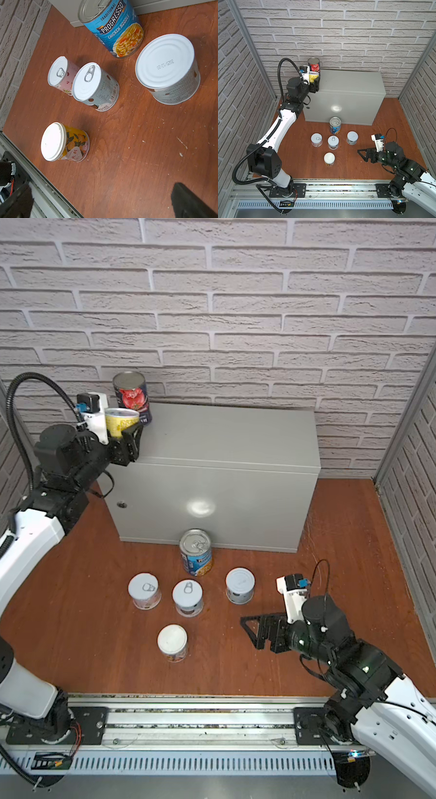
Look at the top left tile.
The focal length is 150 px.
- alignment offset from the tool axis to the short cans at <166, 69>: right: 88 millimeters, then up: 41 millimeters
- the Progresso can at <111, 16> L/R of the gripper: right
- fingers to the Progresso can at <111, 16> forward along the gripper's axis: 216 millimeters
